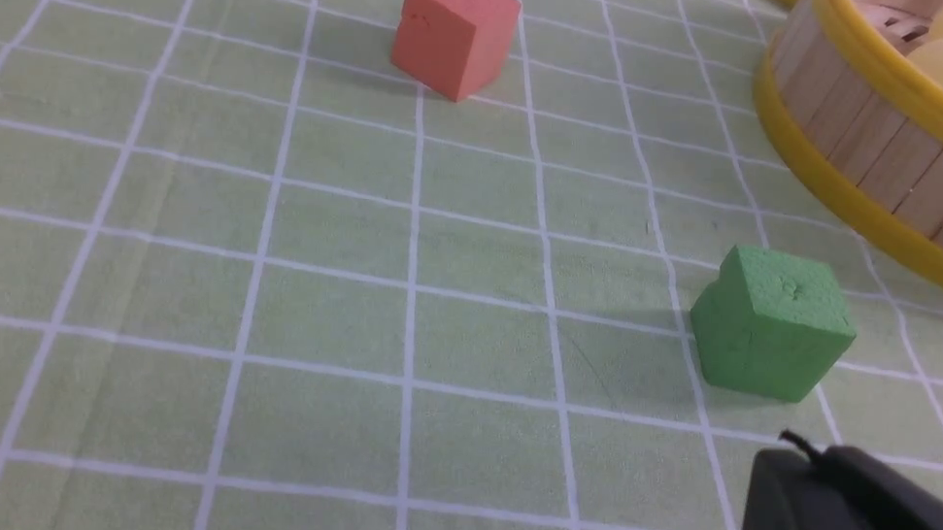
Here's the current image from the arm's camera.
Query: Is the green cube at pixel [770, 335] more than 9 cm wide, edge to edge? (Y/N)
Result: N
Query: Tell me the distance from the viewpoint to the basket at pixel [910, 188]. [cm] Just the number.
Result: 36.2
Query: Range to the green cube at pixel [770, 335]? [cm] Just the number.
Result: 27.4
